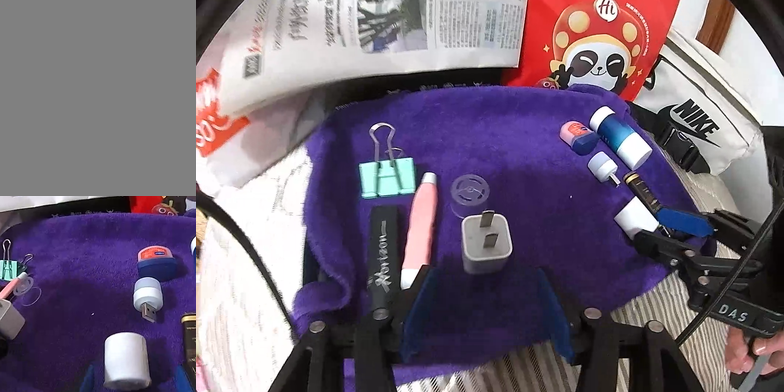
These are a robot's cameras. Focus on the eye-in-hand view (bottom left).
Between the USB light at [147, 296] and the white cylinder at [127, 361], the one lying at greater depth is the USB light.
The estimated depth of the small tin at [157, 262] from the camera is 17.1 cm.
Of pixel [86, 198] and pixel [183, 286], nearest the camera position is pixel [183, 286].
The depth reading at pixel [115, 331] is 15.9 cm.
